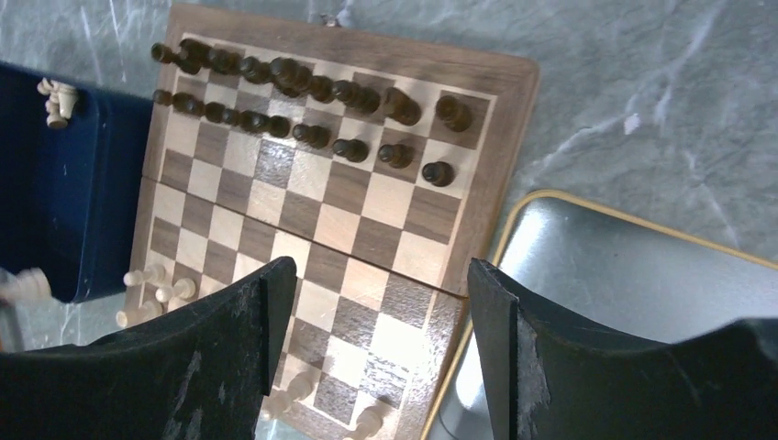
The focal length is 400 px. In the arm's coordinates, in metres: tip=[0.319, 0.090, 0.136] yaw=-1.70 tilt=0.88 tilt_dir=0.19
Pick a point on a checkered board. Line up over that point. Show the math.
Checkered board: at (363, 206)
Going straight down, the gripper lands at: (447, 241)
Error right in the image ≈ -0.056 m
Error up in the image ≈ 0.021 m
Image right, in the arm's axes = (cos(yaw), sin(yaw)) = (cos(-1.70), sin(-1.70)) = (-0.129, -0.992)
Image up, in the arm's axes = (-sin(yaw), cos(yaw)) = (0.992, -0.129)
Move = error right × image right + error up × image up = -0.056 × (-0.129, -0.992) + 0.021 × (0.992, -0.129) = (0.028, 0.053) m
Target = tip + move = (0.319, 0.090) + (0.028, 0.053) = (0.347, 0.143) m
Length of the move = √(0.028² + 0.053²) = 0.060 m
Lined up before moving (within 0.02 m)? 0.060 ≥ 0.02, so no
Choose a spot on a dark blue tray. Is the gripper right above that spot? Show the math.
Dark blue tray: at (72, 167)
Going straight down, the gripper lands at: (447, 241)
Error right in the image ≈ -0.398 m
Error up in the image ≈ 0.058 m
Image right, in the arm's axes = (cos(yaw), sin(yaw)) = (cos(-1.70), sin(-1.70)) = (-0.129, -0.992)
Image up, in the arm's axes = (-sin(yaw), cos(yaw)) = (0.992, -0.129)
Move = error right × image right + error up × image up = -0.398 × (-0.129, -0.992) + 0.058 × (0.992, -0.129) = (0.109, 0.387) m
Target = tip + move = (0.319, 0.090) + (0.109, 0.387) = (0.428, 0.477) m
Length of the move = √(0.109² + 0.387²) = 0.402 m
Lined up (within 0.02 m)? 0.402 ≥ 0.02, so no
